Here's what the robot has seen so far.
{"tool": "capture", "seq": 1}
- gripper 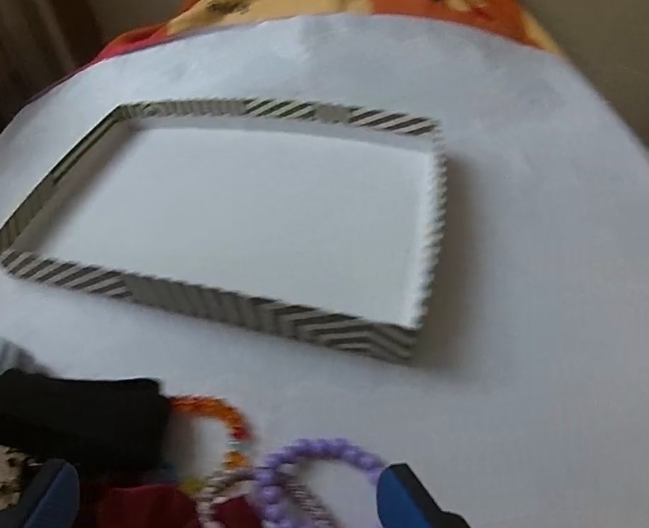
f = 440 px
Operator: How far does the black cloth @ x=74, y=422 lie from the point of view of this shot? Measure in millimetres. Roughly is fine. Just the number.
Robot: 184
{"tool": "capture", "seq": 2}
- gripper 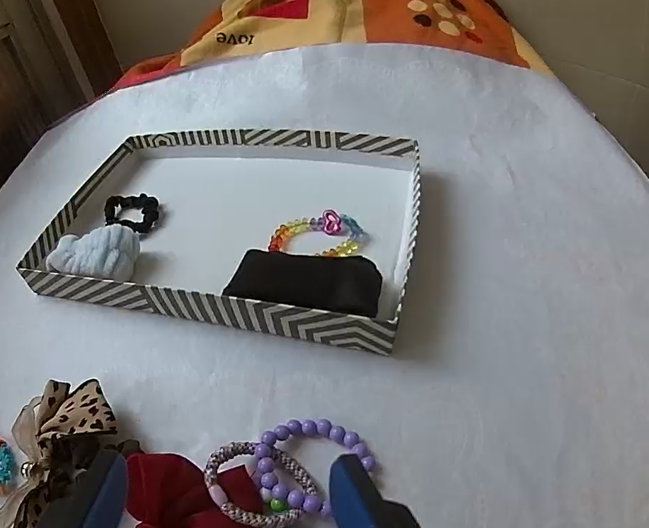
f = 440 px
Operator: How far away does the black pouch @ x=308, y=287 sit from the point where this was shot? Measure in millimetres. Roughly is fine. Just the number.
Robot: 292
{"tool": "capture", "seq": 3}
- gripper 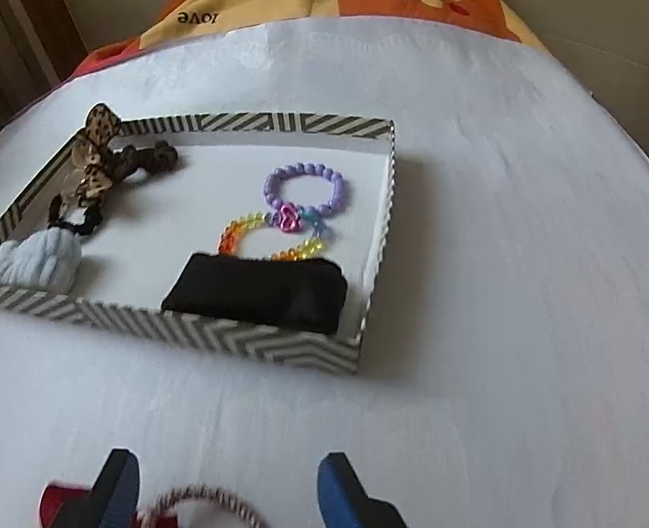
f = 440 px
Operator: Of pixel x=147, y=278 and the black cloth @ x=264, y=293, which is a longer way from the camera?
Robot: pixel x=147, y=278
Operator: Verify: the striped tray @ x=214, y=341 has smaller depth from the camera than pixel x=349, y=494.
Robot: no
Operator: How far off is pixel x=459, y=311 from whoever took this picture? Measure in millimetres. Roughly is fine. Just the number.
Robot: 272
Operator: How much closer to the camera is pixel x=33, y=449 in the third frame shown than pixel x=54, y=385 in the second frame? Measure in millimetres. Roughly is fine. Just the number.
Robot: 33
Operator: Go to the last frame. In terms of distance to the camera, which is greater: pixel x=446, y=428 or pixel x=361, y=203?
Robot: pixel x=361, y=203
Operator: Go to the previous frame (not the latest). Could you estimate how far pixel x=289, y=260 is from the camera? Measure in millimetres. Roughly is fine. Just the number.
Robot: 311
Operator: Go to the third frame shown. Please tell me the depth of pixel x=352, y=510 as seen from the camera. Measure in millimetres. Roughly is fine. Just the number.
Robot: 86
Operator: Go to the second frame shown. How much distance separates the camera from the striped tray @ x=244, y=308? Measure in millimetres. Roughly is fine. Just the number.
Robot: 281
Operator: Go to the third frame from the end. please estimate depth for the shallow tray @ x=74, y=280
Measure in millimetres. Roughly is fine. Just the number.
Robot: 267
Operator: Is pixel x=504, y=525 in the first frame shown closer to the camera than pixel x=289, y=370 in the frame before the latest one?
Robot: yes
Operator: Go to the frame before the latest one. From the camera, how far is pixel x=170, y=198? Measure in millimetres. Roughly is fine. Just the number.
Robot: 425
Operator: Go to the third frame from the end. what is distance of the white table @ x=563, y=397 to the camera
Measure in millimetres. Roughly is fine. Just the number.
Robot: 233
